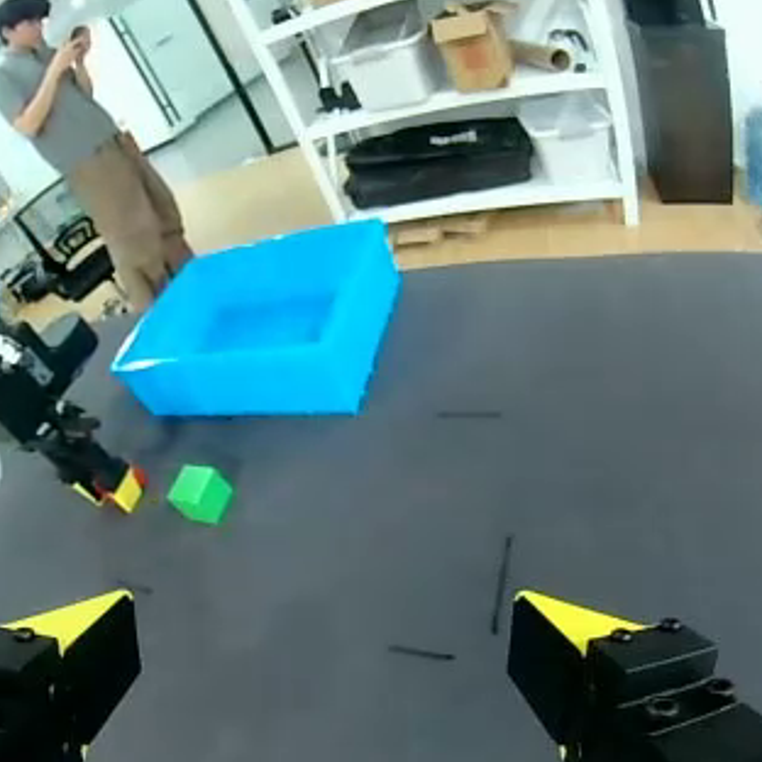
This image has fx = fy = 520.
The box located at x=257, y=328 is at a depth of 51.0 centimeters.
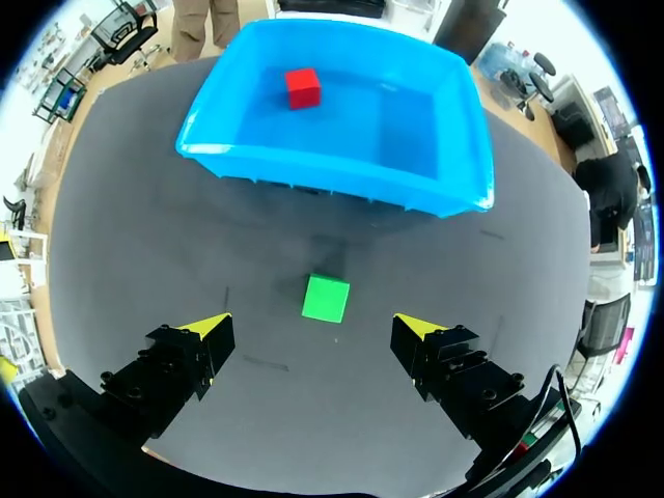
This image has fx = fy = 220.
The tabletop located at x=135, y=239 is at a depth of 18.1 centimeters.
